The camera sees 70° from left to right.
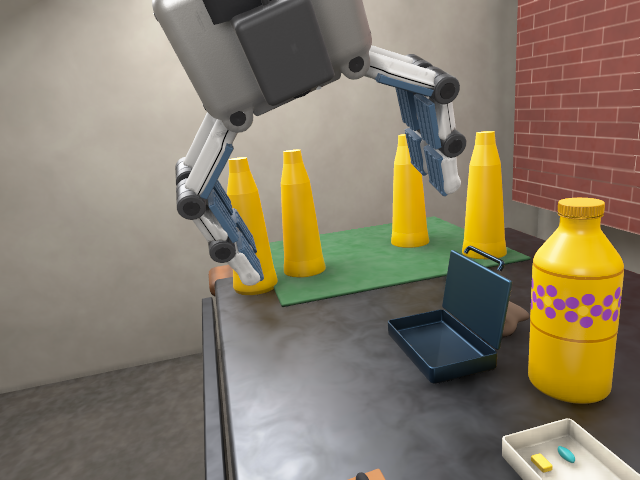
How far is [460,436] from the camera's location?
0.60 metres

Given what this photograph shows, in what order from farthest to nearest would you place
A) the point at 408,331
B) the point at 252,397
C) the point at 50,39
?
1. the point at 50,39
2. the point at 408,331
3. the point at 252,397

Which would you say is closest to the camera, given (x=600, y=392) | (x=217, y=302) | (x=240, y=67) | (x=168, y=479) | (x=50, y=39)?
(x=240, y=67)

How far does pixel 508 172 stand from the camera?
8.664ft

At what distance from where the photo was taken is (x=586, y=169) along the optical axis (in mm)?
1964

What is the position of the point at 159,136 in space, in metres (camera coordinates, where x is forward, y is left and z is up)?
(2.125, 0.748, 0.482)

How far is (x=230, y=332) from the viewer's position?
3.113ft

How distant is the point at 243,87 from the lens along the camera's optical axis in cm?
20.8

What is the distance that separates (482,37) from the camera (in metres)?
2.39

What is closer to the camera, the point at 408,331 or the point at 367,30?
the point at 367,30

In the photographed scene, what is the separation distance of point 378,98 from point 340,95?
0.669 ft

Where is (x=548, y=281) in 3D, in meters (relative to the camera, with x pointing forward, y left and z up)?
(0.615, -0.308, -0.056)

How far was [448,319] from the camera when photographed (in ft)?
2.88

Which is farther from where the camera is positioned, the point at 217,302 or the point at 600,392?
the point at 217,302

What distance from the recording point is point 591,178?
76.59 inches

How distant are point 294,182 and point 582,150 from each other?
1.47m

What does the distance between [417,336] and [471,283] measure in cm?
14.5

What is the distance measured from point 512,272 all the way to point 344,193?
139.0cm

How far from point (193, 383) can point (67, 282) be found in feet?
2.54

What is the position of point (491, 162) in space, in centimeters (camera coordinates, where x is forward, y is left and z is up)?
(114.2, -42.9, 19.4)

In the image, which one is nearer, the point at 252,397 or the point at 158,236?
the point at 252,397

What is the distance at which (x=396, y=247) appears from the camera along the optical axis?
1358mm

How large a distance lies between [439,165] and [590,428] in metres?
0.52
